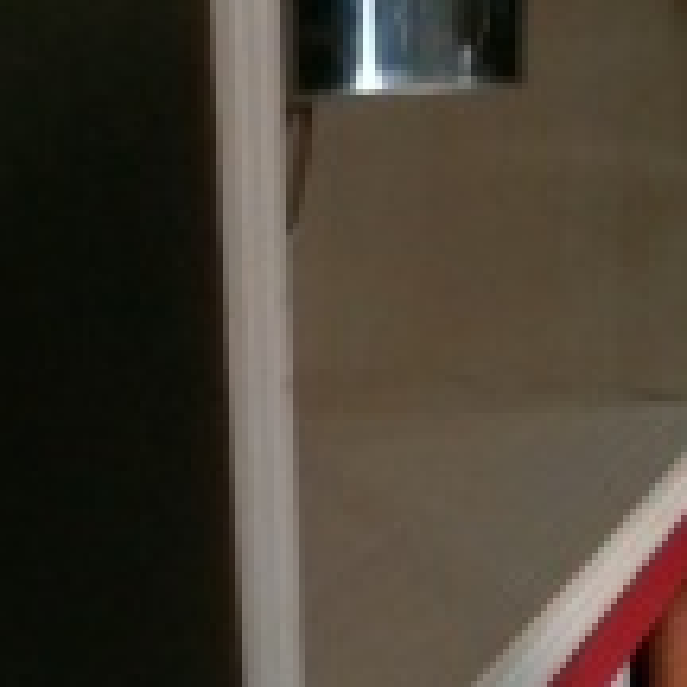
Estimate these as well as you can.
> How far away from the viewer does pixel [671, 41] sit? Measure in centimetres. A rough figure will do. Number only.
11
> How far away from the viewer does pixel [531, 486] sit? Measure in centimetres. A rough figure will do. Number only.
10
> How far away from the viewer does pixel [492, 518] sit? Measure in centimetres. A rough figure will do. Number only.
10
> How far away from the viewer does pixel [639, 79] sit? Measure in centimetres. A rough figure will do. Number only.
11
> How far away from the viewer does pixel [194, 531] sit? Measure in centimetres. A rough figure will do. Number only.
5
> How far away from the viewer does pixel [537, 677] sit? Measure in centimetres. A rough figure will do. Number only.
8
